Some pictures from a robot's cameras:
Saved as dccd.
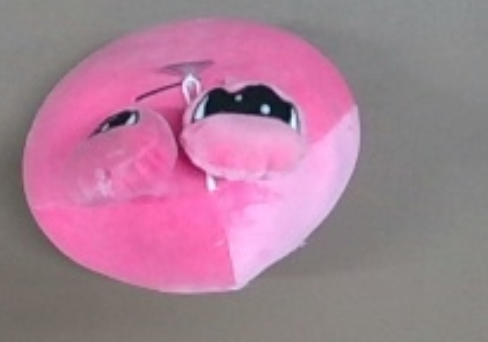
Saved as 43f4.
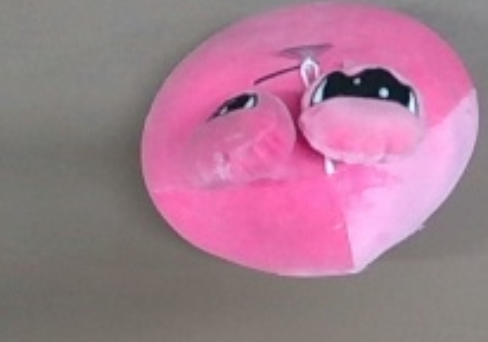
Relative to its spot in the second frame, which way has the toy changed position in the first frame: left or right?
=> left
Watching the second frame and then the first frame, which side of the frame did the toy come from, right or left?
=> right
